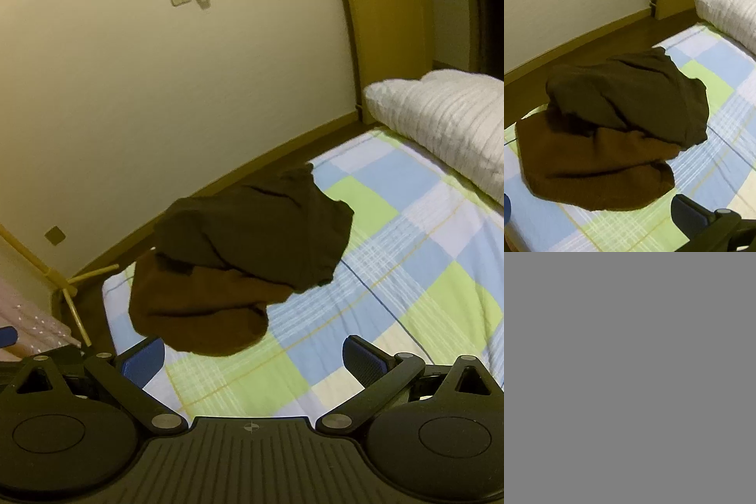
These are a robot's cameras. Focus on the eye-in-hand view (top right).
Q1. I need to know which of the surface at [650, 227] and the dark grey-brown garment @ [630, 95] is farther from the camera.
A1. Looks like the dark grey-brown garment @ [630, 95].

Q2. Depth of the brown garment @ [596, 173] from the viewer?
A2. That's 40.0 cm.

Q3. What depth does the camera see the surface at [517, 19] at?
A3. 100.1 cm, roughly.

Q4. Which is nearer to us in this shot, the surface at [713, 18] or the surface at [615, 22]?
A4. The surface at [713, 18] is closer.

